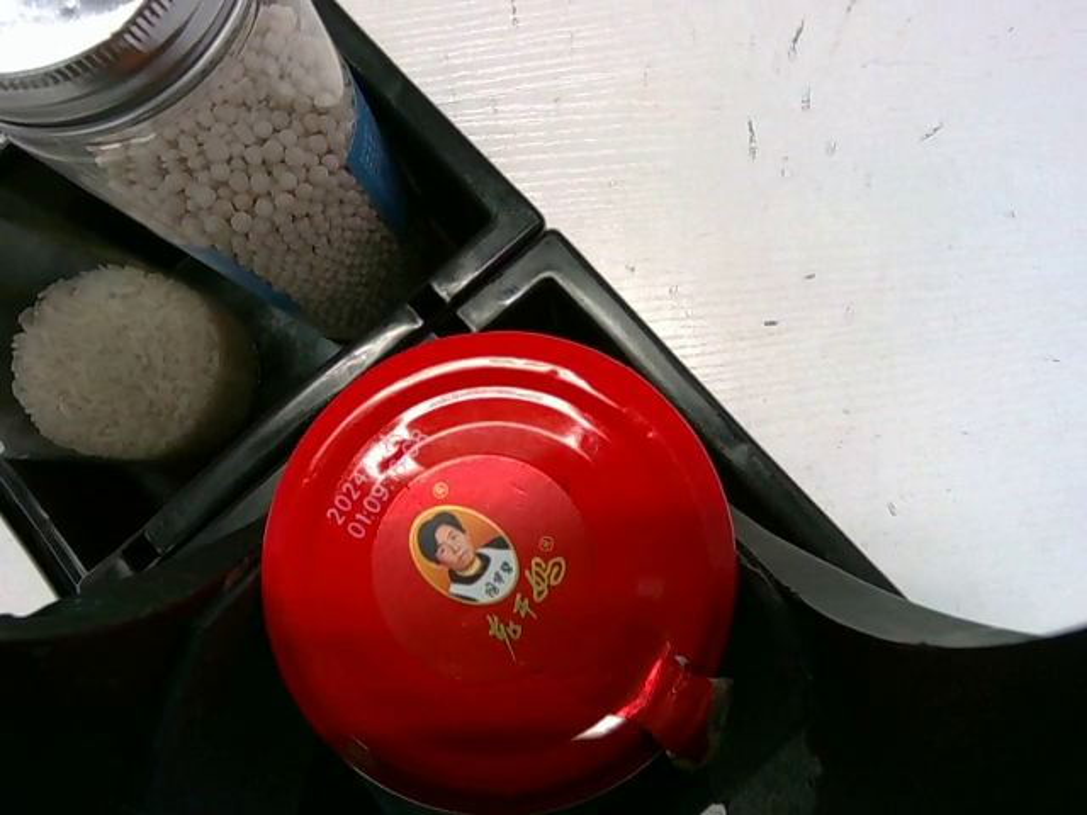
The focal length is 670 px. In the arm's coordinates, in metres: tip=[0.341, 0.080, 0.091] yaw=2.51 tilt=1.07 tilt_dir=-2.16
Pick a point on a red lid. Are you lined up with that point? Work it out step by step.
Red lid: at (500, 550)
Where the gripper would land, going straight down: (515, 491)
Offset right in the picture ≈ 0.006 m (measured in the arm's xy plane; from this camera angle, the point appears left of the landing spot)
Offset up in the picture ≈ -0.012 m
Picture right, in the arm's axes = (cos(yaw), sin(yaw)) = (cos(2.51), sin(2.51)) = (-0.807, 0.590)
Picture up, in the arm's axes = (-sin(yaw), cos(yaw)) = (-0.590, -0.807)
Move = offset right * picture right + offset up * picture up = 0.006 * (-0.807, 0.590) + (-0.012) * (-0.590, -0.807) = (0.002, 0.013) m
New position = tip + move = (0.341, 0.080) + (0.002, 0.013) = (0.343, 0.093) m
Distance to move = sqrt(0.002^2 + 0.013^2) = 0.013 m
Lined up (within 0.02 m)? 0.013 < 0.02, so yes
